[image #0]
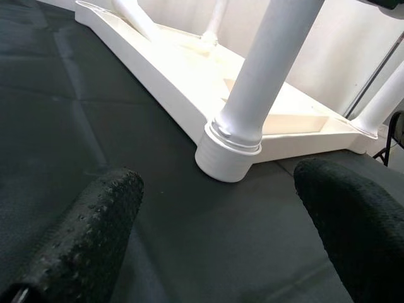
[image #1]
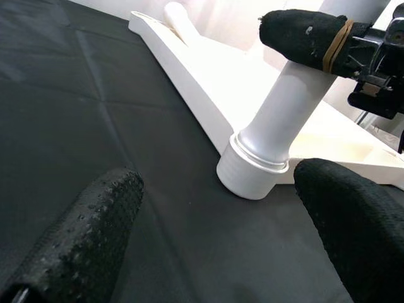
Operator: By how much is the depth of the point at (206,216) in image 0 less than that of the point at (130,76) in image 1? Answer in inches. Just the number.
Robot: 6.4
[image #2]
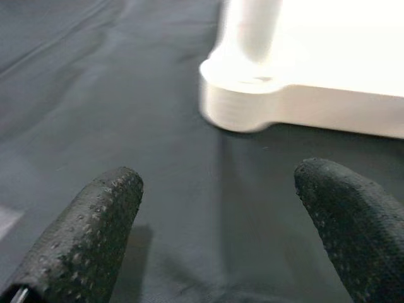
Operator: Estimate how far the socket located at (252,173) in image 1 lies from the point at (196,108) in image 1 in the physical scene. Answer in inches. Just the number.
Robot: 5.4
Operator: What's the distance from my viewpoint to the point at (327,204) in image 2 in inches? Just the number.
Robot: 3.2
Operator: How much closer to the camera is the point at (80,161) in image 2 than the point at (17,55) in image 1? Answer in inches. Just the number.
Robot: 4.3
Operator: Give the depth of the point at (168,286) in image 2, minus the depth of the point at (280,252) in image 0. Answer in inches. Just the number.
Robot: -3.1
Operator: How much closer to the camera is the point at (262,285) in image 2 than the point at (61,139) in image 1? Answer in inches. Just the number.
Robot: 3.1
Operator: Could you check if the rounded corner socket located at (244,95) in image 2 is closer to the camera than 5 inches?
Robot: no
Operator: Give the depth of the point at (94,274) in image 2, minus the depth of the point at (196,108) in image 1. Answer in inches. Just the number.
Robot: -10.3
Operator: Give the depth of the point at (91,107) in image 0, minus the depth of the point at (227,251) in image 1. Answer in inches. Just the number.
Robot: 3.5
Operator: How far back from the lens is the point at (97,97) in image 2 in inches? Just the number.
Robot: 8.4
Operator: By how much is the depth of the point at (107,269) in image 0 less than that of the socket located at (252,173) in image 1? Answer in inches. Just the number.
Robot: 6.0
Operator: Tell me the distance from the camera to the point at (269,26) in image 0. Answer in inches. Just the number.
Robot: 7.3
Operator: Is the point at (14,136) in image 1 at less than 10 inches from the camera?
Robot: yes
